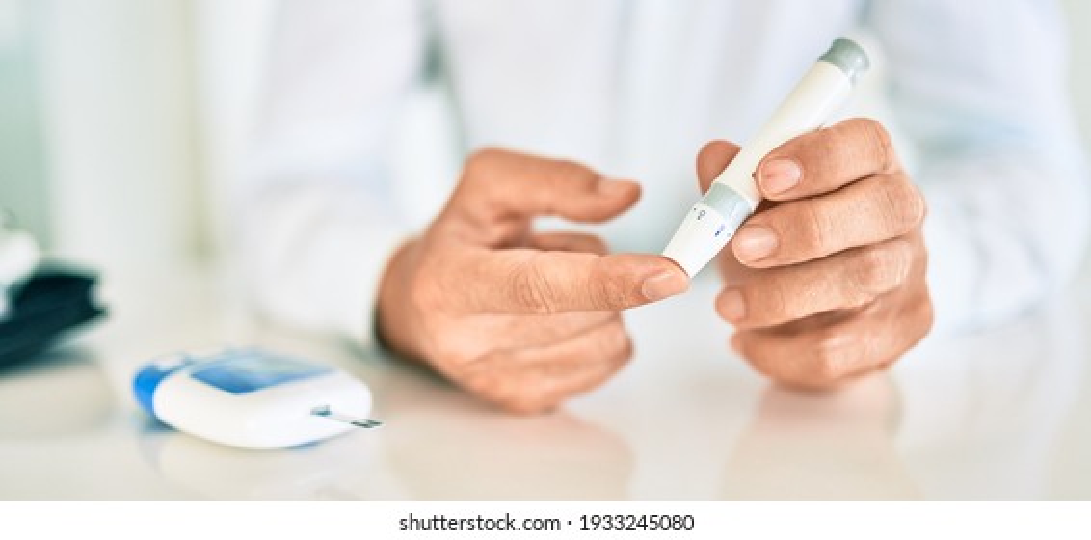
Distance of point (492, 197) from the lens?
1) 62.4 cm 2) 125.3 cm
1
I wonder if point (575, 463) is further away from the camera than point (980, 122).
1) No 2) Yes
1
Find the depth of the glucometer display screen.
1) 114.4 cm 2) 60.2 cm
2
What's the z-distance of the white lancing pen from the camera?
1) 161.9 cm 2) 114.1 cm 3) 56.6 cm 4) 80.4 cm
3
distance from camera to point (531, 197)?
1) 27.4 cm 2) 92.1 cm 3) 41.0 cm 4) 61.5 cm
4
